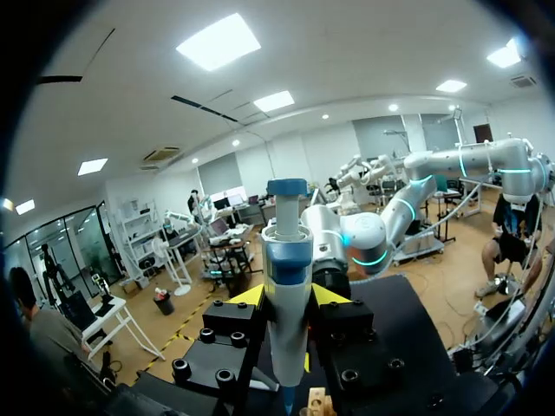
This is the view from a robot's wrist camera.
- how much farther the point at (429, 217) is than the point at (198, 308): 0.78 m
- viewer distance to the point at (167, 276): 3.19 m
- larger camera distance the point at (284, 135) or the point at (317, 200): the point at (284, 135)
